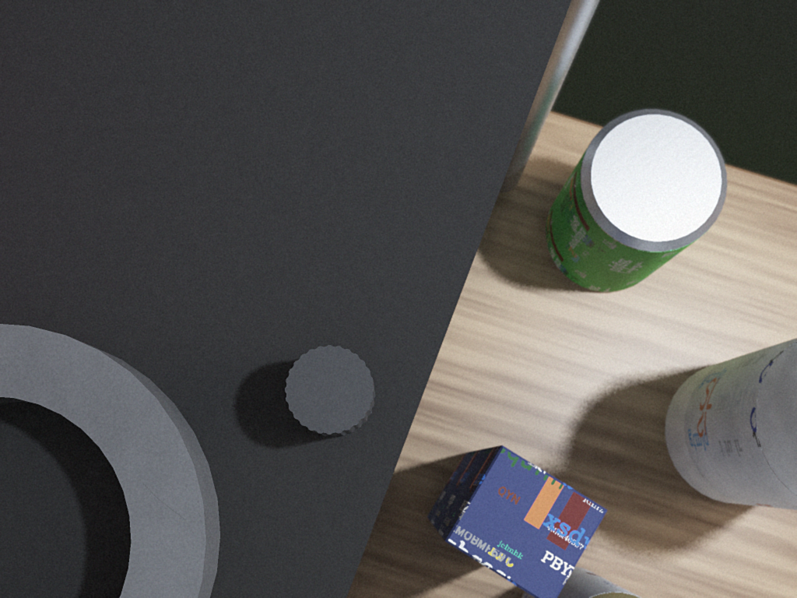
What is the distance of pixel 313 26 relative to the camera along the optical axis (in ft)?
1.08

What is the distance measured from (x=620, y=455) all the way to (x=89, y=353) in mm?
370

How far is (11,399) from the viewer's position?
303mm

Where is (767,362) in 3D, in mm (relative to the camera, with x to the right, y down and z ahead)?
(154, 26, 459)

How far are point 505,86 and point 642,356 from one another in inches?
12.09

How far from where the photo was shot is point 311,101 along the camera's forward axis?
1.070 feet

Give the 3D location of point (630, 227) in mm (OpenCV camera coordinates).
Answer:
(103, -32, 487)

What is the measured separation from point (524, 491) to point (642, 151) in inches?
7.07

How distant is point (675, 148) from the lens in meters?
0.49

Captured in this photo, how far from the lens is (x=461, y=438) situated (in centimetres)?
59.4

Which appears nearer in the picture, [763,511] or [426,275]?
[426,275]

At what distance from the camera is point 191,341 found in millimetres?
315

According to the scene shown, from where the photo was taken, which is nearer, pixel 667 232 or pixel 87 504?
pixel 87 504

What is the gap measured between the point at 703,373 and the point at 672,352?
0.107 feet

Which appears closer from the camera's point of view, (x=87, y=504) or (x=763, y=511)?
(x=87, y=504)

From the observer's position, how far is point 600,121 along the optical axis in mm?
1406

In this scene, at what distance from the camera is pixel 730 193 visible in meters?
0.62
